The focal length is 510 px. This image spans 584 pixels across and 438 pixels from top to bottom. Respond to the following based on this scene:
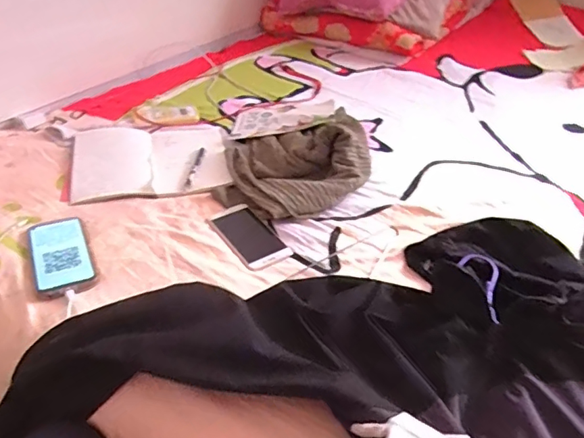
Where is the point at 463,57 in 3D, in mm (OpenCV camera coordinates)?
(451, -426, 1332)

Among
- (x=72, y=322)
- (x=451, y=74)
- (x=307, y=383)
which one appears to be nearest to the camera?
(x=307, y=383)

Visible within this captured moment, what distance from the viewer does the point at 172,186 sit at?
2.822ft

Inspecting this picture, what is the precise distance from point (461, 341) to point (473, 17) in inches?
50.12

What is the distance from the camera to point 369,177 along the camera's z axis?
0.887 m

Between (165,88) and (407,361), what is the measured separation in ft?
2.807

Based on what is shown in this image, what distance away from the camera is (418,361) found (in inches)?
22.05

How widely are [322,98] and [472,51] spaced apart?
513mm

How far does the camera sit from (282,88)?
3.827 ft

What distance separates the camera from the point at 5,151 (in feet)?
2.938

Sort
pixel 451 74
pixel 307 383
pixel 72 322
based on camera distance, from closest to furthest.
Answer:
pixel 307 383 < pixel 72 322 < pixel 451 74

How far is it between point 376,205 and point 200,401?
0.441m

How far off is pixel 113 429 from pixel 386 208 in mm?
508

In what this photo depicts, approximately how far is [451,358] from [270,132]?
0.574 meters

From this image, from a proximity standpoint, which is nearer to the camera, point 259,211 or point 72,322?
point 72,322

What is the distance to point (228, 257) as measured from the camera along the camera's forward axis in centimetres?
73.2

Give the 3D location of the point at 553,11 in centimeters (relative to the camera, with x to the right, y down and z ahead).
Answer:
(80.9, -64.0, 156.2)

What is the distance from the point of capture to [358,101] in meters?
1.122

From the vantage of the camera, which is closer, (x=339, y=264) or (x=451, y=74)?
(x=339, y=264)

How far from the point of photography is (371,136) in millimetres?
1012

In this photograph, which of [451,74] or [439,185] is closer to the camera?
[439,185]

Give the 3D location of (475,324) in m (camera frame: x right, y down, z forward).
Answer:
(0.221, 0.127, 0.608)

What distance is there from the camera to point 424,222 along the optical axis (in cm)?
79.7
